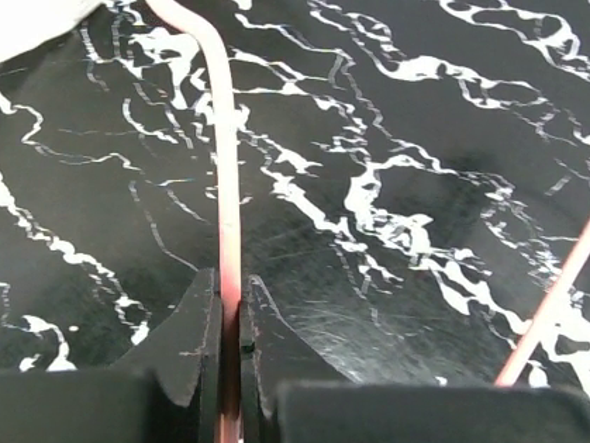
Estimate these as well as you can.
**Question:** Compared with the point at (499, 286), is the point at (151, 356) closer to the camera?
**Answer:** Yes.

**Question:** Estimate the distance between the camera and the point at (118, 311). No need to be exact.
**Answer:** 0.27 metres.

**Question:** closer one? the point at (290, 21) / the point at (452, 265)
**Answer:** The point at (452, 265).

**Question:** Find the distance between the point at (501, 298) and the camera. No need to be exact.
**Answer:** 0.27 metres.

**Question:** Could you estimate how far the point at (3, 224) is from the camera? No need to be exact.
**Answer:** 0.28 metres.

